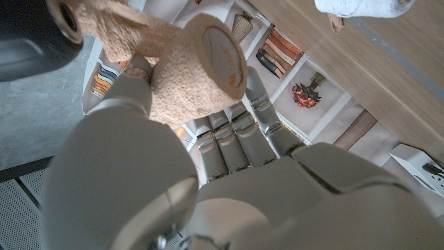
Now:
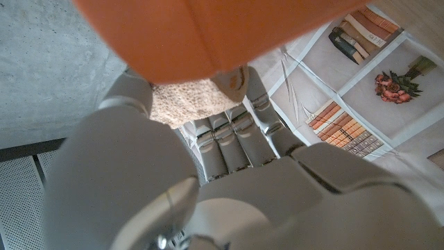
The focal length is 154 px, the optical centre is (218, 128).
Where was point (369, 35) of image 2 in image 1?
[283, 55]
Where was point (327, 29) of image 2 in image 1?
[255, 49]
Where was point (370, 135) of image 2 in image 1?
[294, 134]
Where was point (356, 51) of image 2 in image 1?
[276, 68]
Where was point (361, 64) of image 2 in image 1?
[281, 78]
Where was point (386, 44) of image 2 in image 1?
[295, 63]
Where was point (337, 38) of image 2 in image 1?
[262, 57]
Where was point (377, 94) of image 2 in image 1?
[295, 101]
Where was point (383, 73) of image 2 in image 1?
[297, 85]
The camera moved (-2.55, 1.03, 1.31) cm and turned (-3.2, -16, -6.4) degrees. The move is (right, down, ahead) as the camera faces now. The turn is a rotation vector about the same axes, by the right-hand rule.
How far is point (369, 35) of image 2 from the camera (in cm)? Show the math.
Match in image 1: (283, 55)
Lens distortion: small, but non-square pixels can throw off triangulation
Depth by eye ≈ 43.4 cm
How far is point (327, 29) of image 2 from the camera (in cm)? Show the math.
Match in image 1: (255, 49)
Lens distortion: small, but non-square pixels can throw off triangulation
Depth by eye ≈ 47.4 cm
